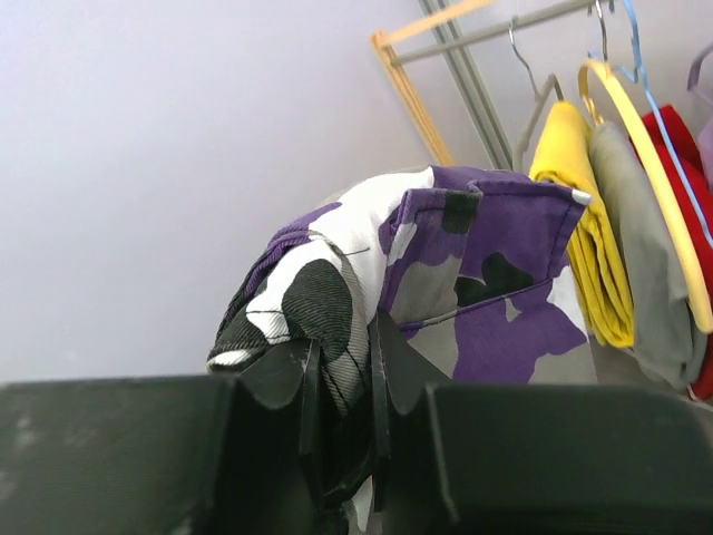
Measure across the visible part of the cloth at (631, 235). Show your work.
Actual size ≈ 32.1 cm
Edges: (594, 132), (685, 386)
Size in the image = √((685 − 594)² + (386 − 132)²) = 270 px
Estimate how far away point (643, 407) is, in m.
0.034
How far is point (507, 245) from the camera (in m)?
0.196
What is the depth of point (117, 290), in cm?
48.7
